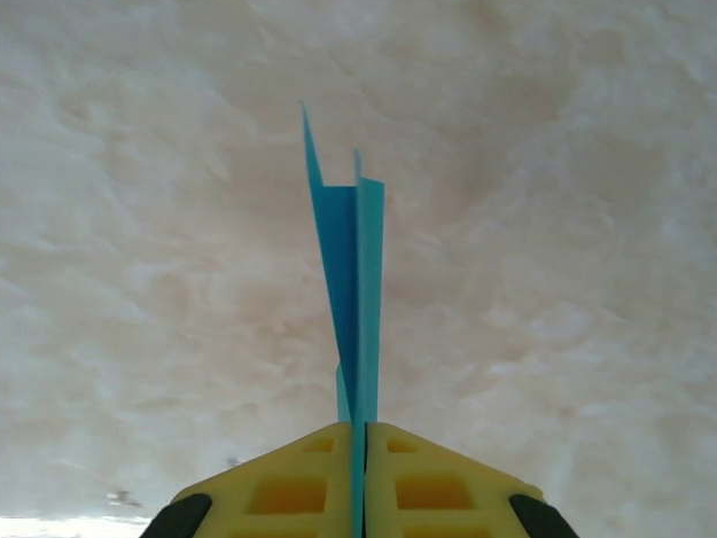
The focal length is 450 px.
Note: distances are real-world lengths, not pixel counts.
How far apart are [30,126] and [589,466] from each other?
0.354 m

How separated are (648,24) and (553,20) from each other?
72 millimetres

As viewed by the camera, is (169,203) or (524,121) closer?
(169,203)

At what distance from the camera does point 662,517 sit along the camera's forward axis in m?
0.286

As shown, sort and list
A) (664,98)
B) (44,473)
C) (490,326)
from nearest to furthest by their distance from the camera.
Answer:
(44,473)
(490,326)
(664,98)

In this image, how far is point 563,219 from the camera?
0.273 meters

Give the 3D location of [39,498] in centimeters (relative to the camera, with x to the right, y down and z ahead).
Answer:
(-14.6, 10.5, 20.3)

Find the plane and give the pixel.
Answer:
(357, 294)

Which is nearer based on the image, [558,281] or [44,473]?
[44,473]

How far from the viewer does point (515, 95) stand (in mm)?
267

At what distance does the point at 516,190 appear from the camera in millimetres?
266

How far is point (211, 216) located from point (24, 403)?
0.120 metres

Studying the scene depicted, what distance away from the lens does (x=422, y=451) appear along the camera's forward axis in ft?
0.247

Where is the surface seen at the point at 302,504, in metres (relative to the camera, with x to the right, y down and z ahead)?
(-0.009, 0.037, 0.071)

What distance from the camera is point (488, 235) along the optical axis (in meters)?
0.261

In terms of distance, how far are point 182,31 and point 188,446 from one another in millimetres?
205

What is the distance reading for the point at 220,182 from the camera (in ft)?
0.743

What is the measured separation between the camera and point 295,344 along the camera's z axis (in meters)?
0.233
